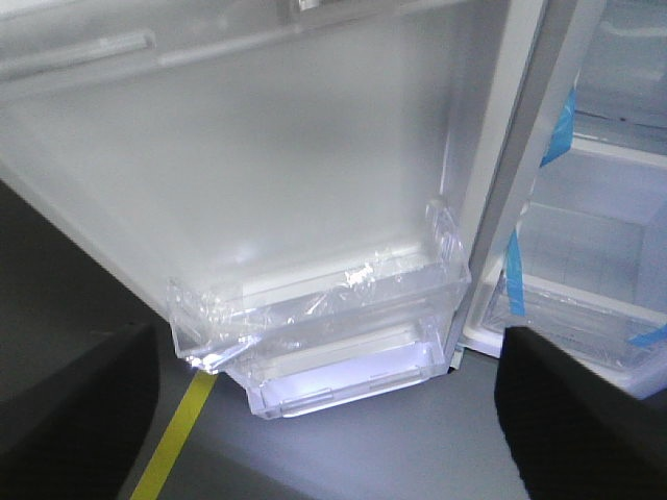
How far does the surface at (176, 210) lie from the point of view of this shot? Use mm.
Approximately 410mm.
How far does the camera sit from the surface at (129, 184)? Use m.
It's roughly 0.367m from the lens.
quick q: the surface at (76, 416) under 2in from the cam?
no
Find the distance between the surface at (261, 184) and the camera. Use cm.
41.1cm.
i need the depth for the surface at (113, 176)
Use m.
Somewhere near 0.354m.
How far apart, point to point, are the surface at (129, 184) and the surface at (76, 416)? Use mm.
Best guess: 308mm.
